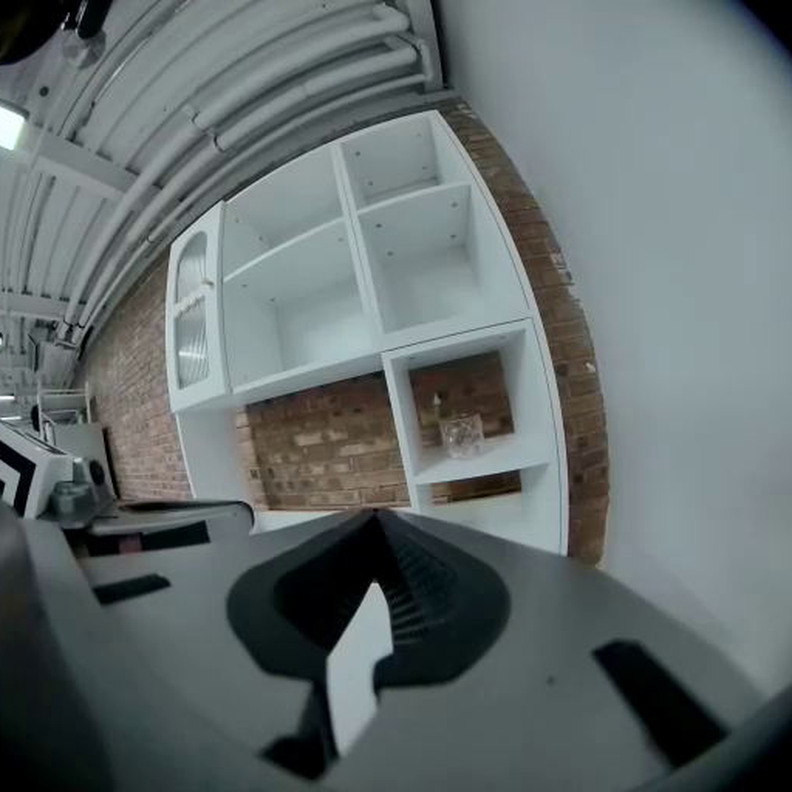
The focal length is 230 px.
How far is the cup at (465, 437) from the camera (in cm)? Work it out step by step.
Physical span ≈ 8.4 cm
Endpoints: (443, 441), (483, 435)
Span in pixels = √((483 − 443)² + (441 − 435)²) = 40 px
Distance from the camera = focal length × physical span ÷ span in pixels = 230 × 8.4 ÷ 40 = 48.3 cm
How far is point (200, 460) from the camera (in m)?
0.676
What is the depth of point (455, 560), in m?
0.061
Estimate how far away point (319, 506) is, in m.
0.847
